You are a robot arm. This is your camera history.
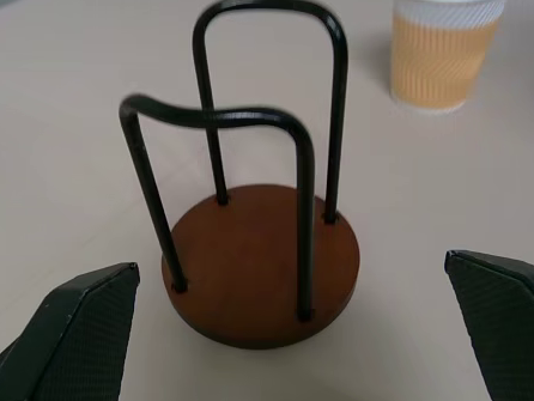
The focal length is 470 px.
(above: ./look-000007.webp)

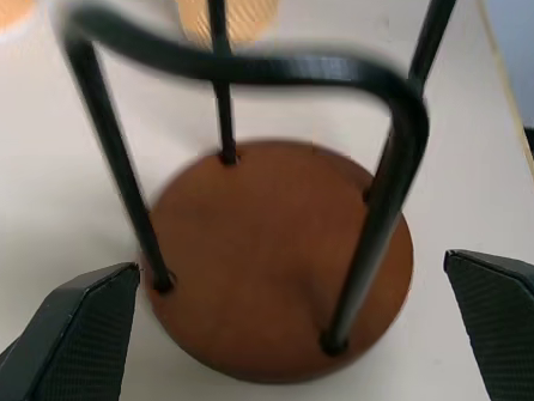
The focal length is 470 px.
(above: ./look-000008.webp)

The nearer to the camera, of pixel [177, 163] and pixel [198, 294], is pixel [198, 294].
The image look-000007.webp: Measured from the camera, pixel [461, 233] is 27cm away.
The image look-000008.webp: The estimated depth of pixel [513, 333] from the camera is 8cm.
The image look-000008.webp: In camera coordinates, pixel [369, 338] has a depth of 16cm.
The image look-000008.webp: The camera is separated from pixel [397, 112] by 8cm.
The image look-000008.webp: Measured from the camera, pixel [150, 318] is 18cm away.
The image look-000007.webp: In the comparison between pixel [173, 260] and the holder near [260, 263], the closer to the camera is pixel [173, 260].
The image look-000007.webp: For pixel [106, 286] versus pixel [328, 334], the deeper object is pixel [328, 334].
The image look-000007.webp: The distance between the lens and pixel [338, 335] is 23cm.
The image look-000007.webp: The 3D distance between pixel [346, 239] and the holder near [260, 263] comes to 5cm.
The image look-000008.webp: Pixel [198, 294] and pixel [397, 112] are 12cm apart.
